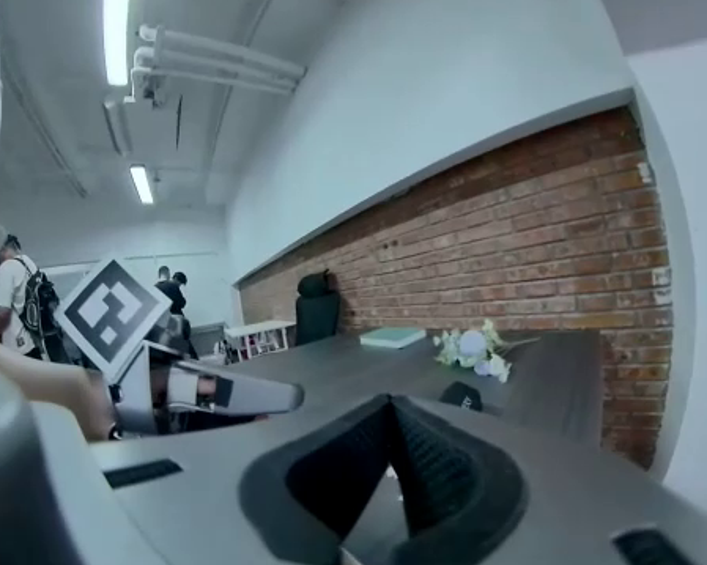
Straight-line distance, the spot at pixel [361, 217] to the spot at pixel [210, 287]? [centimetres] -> 424.8 cm
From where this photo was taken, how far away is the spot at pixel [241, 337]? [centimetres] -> 207.2 cm
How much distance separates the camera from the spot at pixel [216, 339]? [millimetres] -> 4191 mm
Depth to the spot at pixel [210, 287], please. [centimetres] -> 445.9 cm
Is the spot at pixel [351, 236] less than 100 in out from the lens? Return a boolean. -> true
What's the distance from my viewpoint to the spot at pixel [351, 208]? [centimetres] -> 123.3 cm
